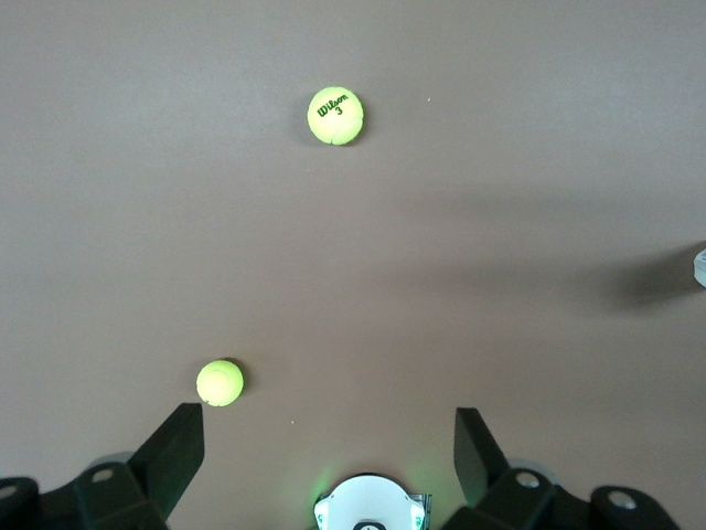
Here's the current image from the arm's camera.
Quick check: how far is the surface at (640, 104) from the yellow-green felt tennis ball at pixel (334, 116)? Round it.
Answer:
roughly 40 centimetres
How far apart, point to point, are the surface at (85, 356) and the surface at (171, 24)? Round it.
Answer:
roughly 51 centimetres
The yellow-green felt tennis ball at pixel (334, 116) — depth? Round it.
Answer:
roughly 51 centimetres
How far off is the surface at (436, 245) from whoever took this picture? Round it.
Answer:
roughly 61 centimetres
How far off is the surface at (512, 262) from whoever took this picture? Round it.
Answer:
roughly 61 centimetres
